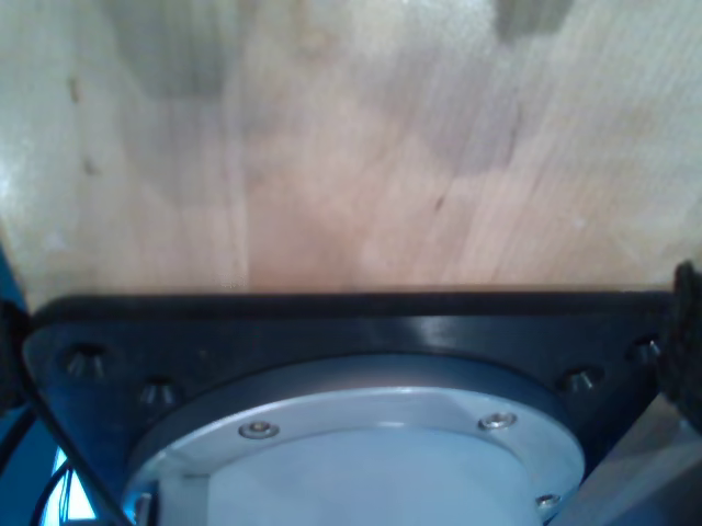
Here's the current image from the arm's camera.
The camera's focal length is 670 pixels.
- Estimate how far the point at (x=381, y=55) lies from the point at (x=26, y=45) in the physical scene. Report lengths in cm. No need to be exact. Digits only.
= 5
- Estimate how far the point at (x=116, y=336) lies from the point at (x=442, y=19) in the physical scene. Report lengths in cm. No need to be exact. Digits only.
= 8
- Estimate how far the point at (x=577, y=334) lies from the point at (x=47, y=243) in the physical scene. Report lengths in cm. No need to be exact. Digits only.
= 11
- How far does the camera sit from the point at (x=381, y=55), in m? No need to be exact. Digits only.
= 0.10
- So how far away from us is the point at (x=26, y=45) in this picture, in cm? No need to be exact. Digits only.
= 9
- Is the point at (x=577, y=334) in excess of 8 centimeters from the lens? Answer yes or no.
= Yes
